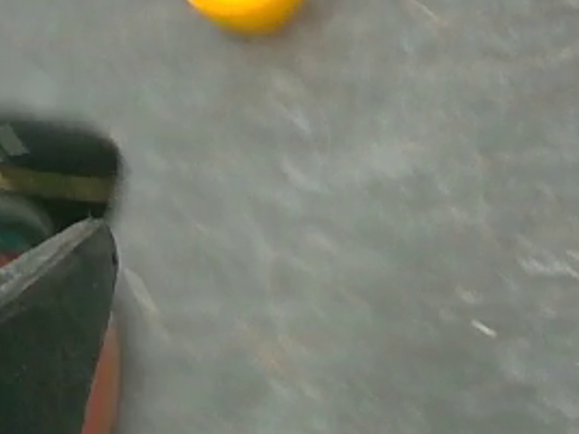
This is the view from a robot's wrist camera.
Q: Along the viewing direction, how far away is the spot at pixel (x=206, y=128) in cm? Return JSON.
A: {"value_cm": 67.1}
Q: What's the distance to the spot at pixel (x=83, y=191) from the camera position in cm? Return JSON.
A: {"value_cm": 25.6}
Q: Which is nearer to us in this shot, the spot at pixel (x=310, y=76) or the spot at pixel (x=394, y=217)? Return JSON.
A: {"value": "spot at pixel (x=394, y=217)"}
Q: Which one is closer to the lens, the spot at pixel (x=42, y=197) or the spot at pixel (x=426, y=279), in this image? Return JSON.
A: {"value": "spot at pixel (x=42, y=197)"}
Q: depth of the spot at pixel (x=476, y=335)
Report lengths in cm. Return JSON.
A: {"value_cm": 51.4}
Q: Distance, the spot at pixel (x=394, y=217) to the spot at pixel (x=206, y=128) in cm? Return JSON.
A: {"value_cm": 18.0}
